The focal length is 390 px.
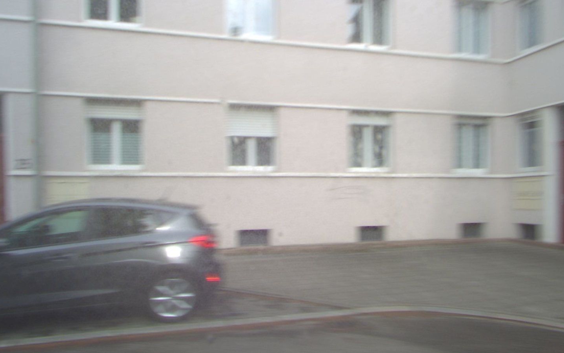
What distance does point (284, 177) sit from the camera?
9160 mm

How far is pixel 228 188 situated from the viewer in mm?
8793

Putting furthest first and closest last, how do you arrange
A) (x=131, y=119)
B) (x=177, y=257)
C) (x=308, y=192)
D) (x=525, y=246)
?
(x=525, y=246), (x=308, y=192), (x=131, y=119), (x=177, y=257)

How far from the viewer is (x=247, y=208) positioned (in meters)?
8.87

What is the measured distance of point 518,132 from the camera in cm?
1067

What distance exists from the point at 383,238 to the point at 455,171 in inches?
107

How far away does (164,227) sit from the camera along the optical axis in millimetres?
4573

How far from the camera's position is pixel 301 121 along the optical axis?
30.7ft

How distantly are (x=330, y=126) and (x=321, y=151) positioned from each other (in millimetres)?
641

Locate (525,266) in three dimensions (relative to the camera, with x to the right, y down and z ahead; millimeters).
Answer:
(4733, 1683, 7583)

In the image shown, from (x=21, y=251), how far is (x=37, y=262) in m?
0.20

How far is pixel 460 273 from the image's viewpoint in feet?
22.9

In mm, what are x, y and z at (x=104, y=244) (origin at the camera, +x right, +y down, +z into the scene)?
(-2075, 761, 4402)

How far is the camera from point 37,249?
13.7 feet

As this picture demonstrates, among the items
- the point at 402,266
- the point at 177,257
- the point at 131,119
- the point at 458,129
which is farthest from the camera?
the point at 458,129

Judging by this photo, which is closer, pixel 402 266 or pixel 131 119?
pixel 402 266

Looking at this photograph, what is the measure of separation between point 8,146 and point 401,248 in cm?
909

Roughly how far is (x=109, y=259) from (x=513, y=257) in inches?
323

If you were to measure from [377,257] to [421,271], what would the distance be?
1.47 m

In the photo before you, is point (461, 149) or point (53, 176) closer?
point (53, 176)

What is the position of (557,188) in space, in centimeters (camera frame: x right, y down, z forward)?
(668, 28, 961)

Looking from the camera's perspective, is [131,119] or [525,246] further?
[525,246]

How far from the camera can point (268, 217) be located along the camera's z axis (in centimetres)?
901
